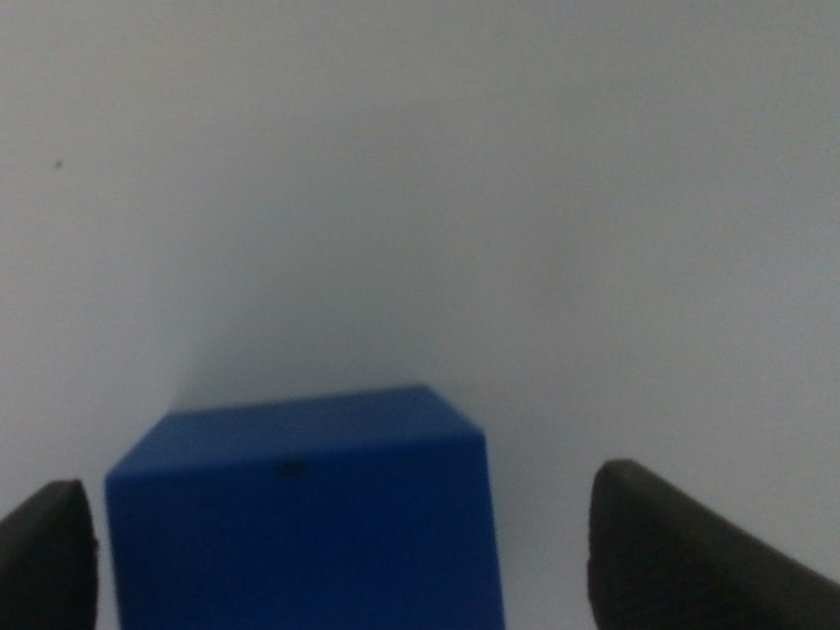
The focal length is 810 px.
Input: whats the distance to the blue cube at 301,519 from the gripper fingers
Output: 0.008 m
